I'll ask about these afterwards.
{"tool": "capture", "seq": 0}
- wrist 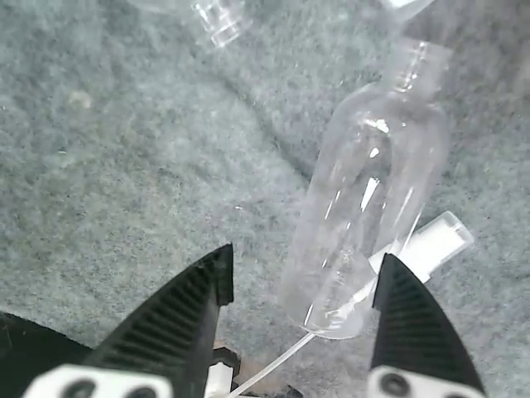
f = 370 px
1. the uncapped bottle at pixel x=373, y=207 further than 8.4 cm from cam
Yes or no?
Yes.
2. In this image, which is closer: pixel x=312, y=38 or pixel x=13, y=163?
pixel x=312, y=38
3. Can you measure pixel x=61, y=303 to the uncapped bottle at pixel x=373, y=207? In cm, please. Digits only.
17.2
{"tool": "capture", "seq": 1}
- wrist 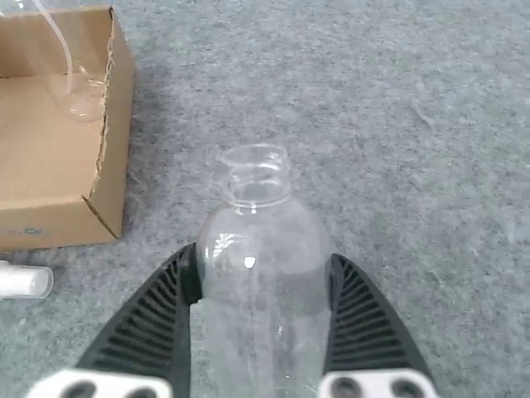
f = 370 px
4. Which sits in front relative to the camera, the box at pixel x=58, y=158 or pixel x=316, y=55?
box at pixel x=58, y=158
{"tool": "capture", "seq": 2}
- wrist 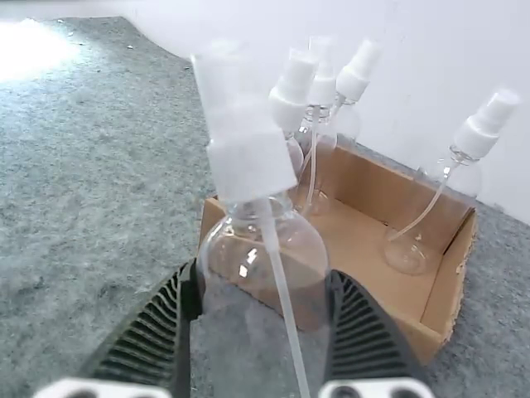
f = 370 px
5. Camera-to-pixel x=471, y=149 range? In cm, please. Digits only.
27.1
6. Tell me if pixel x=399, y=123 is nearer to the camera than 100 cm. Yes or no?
Yes.
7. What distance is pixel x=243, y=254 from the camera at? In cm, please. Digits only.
11.8
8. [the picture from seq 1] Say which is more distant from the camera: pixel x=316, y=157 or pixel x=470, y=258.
pixel x=316, y=157
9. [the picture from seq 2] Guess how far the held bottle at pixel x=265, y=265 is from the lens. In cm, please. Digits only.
11.6
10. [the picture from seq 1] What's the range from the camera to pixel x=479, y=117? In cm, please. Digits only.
27.2
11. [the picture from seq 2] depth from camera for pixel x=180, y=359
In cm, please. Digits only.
9.1
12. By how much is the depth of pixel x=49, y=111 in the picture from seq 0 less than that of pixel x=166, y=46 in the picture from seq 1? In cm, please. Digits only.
16.3
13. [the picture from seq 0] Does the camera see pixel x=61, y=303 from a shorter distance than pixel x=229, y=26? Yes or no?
No.
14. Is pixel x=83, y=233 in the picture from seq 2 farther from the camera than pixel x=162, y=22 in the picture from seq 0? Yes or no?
Yes.
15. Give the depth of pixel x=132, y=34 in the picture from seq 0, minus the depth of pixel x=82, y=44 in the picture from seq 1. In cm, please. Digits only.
-12.5
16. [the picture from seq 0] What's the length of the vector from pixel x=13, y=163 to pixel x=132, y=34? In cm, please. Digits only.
8.0
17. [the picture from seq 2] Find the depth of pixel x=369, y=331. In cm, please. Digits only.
9.6
